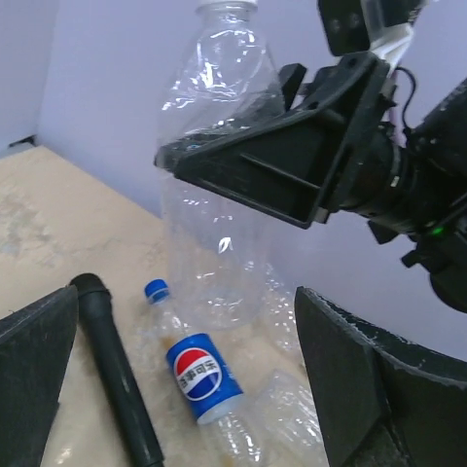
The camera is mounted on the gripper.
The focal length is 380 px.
Should a centred tool travel towards or away from the right side of the frame to grab the blue cap at (157, 291)?
Away from
From the wrist camera's view, which side of the blue cap at (157, 291) faces toward the gripper: right or left?
Right
